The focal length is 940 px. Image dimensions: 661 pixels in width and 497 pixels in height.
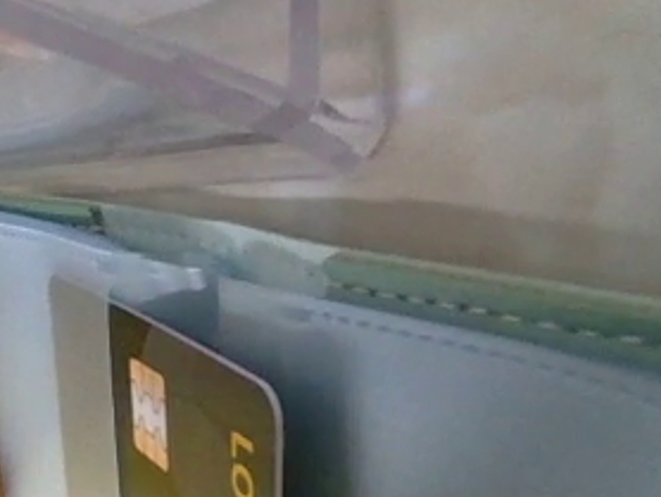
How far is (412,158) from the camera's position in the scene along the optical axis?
8.2 centimetres

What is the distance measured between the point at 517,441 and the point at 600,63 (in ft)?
0.088

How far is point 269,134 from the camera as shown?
92mm

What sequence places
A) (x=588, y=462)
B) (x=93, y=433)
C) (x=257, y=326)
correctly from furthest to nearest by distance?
(x=93, y=433) > (x=257, y=326) > (x=588, y=462)

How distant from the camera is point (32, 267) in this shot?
11.7 centimetres

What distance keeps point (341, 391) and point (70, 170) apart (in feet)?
0.187

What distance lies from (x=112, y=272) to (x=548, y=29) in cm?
5.4

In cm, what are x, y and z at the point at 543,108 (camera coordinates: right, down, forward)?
(1.6, -1.0, 7.2)

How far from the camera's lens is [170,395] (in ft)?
0.302

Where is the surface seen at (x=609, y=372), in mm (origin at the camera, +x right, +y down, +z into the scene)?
(19, 8, 64)

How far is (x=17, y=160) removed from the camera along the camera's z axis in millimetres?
127

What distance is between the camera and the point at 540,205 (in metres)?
0.073

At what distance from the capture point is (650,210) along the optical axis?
67 mm

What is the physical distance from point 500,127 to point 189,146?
0.038 meters

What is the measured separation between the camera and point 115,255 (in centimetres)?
10.2

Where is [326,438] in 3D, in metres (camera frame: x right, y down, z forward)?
(0.000, 0.016, 0.080)

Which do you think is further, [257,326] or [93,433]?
[93,433]

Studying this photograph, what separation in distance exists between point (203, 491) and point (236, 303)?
0.019 m

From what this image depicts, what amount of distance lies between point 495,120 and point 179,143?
0.039 m

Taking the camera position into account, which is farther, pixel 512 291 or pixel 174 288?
pixel 174 288

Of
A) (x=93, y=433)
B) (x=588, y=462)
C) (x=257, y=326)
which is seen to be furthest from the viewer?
(x=93, y=433)

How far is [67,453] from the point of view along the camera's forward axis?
117 mm

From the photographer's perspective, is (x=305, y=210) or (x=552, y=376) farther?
(x=305, y=210)
